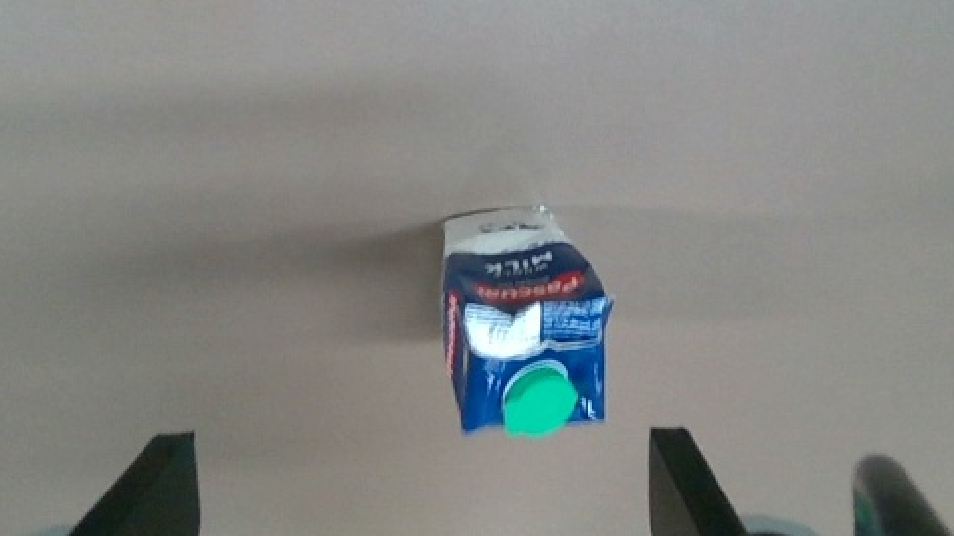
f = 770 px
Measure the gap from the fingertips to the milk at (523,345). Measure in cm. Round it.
approximately 17 centimeters

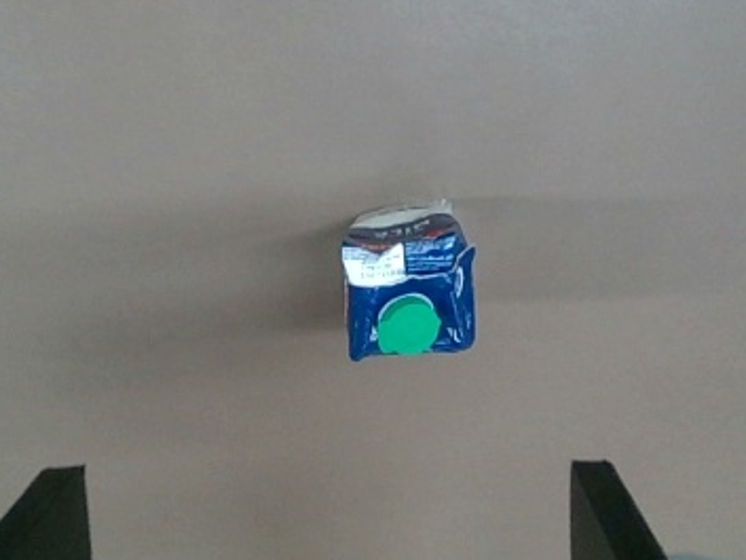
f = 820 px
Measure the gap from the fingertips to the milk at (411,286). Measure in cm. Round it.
approximately 27 centimeters

